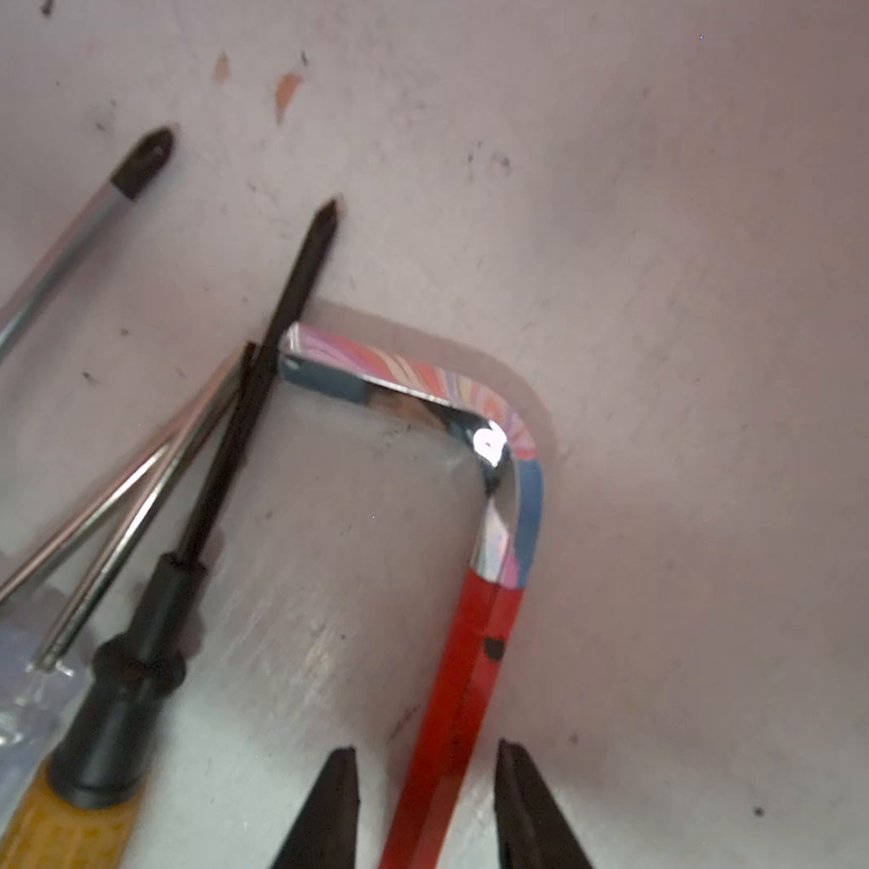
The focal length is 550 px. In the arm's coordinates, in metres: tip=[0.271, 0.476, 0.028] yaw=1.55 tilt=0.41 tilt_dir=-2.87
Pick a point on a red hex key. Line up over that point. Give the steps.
Red hex key: at (451, 681)
Spot straight below the gripper: (417, 756)
Offset right in the image ≈ 0.007 m
Offset up in the image ≈ 0.014 m
Image right, in the arm's axes = (cos(yaw), sin(yaw)) = (cos(1.55), sin(1.55)) = (0.021, 1.000)
Image up, in the arm's axes = (-sin(yaw), cos(yaw)) = (-1.000, 0.021)
Move = offset right × image right + offset up × image up = 0.007 × (0.021, 1.000) + 0.014 × (-1.000, 0.021) = (-0.014, 0.007) m
Goal = tip + move = (0.271, 0.476) + (-0.014, 0.007) = (0.257, 0.483) m
Distance to move = √((-0.014)² + 0.007²) = 0.016 m
Lined up to begin with (within 0.02 m)? 0.016 < 0.02, so yes
